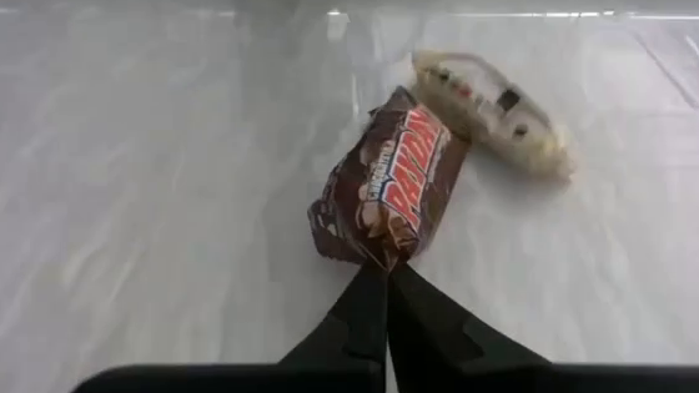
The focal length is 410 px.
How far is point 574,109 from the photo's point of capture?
172 millimetres

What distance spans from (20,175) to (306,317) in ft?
0.353

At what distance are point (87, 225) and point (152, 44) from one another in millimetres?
94

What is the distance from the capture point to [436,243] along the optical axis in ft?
0.423

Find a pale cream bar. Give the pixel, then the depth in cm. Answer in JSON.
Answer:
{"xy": [492, 111], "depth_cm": 14.7}

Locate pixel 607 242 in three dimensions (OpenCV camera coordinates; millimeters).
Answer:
(85, 15, 133)

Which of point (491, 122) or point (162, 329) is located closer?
point (162, 329)

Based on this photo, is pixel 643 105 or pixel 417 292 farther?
pixel 643 105

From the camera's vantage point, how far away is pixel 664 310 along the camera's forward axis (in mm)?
120

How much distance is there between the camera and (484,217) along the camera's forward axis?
13.6 centimetres

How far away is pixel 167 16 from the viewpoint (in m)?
0.193

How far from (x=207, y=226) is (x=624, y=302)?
12.9 cm

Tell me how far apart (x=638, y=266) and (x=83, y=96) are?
20.7 cm

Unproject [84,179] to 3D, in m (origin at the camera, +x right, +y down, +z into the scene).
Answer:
(-0.088, -0.006, 0.134)

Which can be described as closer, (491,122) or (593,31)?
(491,122)

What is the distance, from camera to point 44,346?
102mm

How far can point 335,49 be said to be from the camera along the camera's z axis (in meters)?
0.186

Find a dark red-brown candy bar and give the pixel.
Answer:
[393,187]

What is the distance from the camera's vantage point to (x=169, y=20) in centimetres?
19.1
